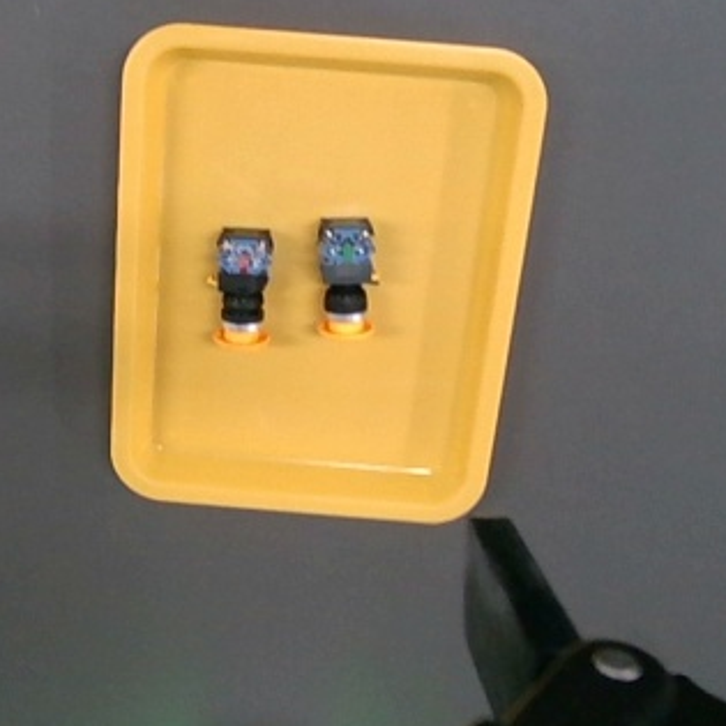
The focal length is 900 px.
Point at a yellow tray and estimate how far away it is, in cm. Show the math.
Location: (252, 127)
Opposite edges: (300, 509), (339, 38)
Size in pixels = √((339 − 300)² + (509 − 38)²) = 473 px
Actual size ≈ 33.2 cm
Depth = focal length × actual size ÷ size in pixels = 900 × 33.2 ÷ 473 = 63.2 cm
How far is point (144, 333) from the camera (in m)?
0.617
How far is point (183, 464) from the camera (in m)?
0.651
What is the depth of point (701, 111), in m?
0.576
